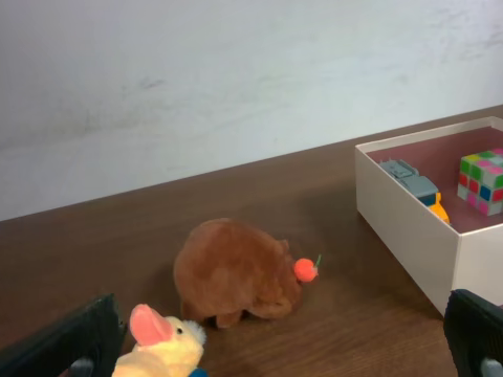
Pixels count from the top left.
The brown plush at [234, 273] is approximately 0.118 meters in width.
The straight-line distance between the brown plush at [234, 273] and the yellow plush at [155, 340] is 0.075 meters.
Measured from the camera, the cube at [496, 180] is 0.377 meters away.
